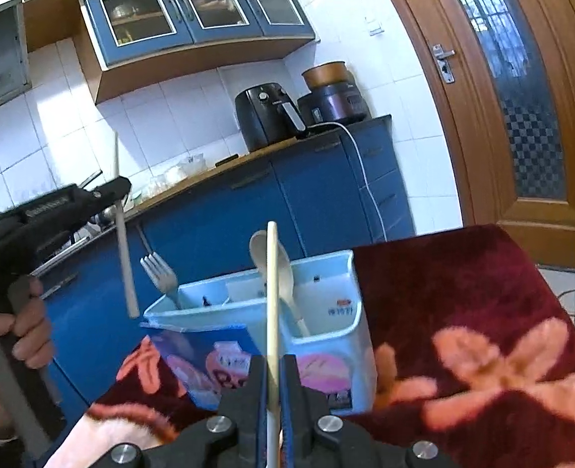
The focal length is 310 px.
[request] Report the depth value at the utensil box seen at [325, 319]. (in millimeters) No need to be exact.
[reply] It's about 260 millimeters away.
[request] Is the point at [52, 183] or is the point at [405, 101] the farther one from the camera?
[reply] Probably the point at [405, 101].
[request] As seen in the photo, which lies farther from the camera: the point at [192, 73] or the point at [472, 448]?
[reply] The point at [192, 73], I'd say.
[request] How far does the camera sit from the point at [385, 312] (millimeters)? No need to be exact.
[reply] That's 324 millimeters.
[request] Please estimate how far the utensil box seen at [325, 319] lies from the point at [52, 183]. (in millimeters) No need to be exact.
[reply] My estimate is 1227 millimeters.
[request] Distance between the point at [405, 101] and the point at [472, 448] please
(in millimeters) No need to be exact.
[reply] The distance is about 1474 millimeters.
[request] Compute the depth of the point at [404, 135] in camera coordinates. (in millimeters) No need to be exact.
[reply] Roughly 1405 millimeters.
